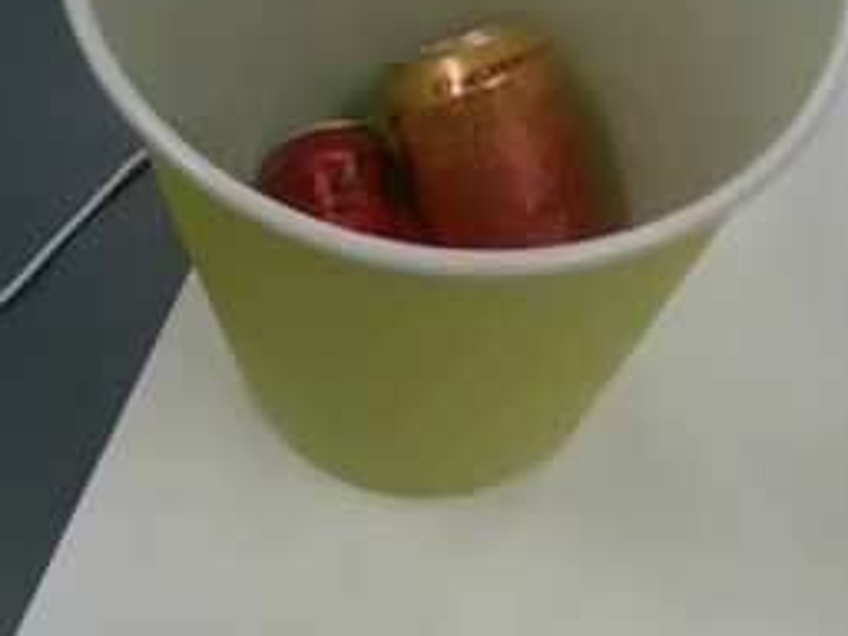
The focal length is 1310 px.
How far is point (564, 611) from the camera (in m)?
0.51
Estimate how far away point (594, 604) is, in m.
0.52
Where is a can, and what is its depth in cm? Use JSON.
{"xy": [491, 137], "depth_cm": 46.3}
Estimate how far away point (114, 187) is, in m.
1.44
